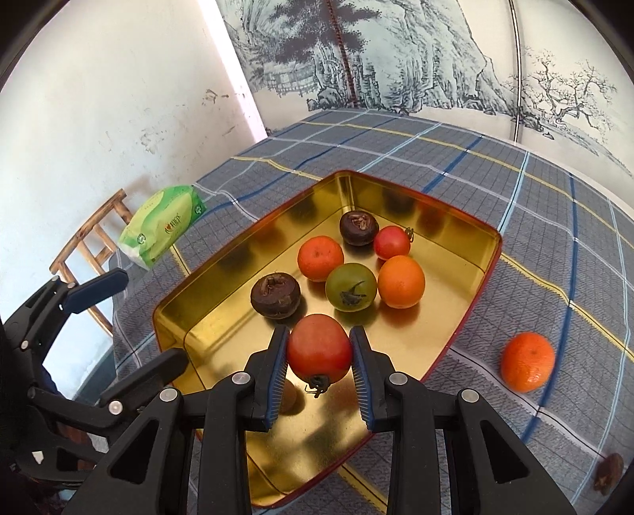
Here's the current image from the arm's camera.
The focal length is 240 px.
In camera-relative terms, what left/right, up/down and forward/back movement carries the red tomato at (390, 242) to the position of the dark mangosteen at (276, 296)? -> Left by 0.091 meters, down by 0.043 meters, back by 0.008 meters.
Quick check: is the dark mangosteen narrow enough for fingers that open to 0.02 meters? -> No.
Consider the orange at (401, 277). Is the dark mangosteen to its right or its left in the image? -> Left.
